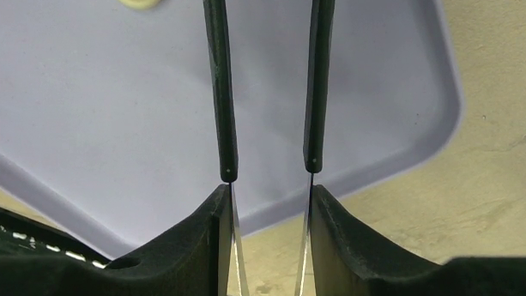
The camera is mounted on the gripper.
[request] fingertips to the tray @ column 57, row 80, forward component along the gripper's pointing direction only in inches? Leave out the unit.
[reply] 1.8
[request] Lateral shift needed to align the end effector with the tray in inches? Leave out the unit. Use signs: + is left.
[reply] 3.7
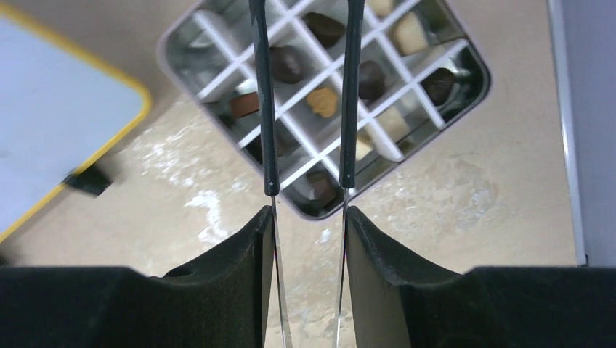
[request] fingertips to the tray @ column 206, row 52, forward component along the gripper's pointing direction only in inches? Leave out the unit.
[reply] 5.3
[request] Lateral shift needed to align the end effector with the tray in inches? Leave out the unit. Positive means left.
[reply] 3.0
